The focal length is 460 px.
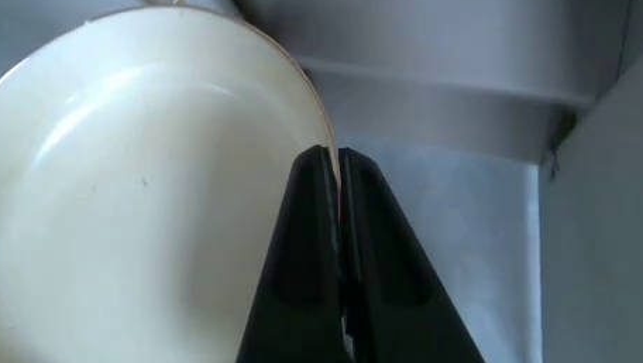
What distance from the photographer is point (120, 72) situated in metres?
0.16

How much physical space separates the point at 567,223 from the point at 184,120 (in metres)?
0.54

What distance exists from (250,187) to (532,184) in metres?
0.82

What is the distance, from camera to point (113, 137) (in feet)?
0.53

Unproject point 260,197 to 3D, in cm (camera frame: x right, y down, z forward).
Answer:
(-1.9, 0.5, 14.5)

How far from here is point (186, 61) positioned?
15.2 centimetres

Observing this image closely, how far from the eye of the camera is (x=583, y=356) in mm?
494

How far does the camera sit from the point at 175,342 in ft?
0.47

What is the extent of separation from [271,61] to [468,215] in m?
0.81

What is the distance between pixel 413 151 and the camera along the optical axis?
930mm

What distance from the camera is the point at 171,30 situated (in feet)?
0.48

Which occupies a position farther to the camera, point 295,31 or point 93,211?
point 295,31

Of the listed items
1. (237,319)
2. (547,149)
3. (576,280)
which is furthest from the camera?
(547,149)

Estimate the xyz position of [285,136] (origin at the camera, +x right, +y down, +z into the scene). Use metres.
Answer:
(-0.011, -0.014, 0.143)

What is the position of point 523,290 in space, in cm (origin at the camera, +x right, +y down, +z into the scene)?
(36.0, 19.3, 83.7)

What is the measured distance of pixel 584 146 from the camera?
0.51m

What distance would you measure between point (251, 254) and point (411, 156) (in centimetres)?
81.7

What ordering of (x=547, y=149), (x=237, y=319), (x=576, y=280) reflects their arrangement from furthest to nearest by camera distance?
1. (x=547, y=149)
2. (x=576, y=280)
3. (x=237, y=319)

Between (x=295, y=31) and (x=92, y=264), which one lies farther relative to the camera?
(x=295, y=31)

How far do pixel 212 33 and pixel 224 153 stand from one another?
3.8 centimetres

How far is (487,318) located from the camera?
33.24 inches

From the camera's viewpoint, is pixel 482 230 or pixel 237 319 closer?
pixel 237 319
